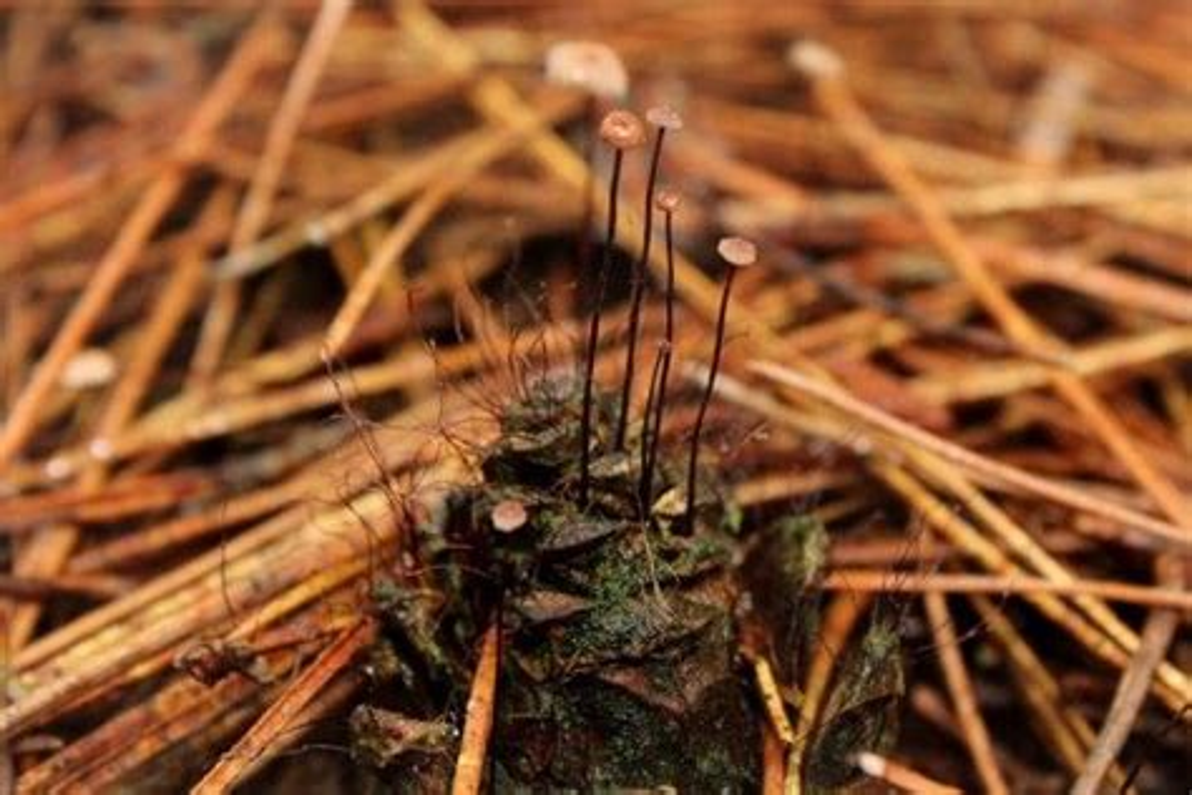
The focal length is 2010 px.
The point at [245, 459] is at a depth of 0.165 metres.
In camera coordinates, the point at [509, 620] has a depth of 0.135 metres.
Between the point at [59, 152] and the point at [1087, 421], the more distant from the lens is the point at [59, 152].
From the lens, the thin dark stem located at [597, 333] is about 0.140 metres away.
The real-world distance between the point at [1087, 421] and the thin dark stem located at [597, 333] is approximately 0.047 metres.
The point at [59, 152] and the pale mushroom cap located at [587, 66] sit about 0.064 metres from each other.
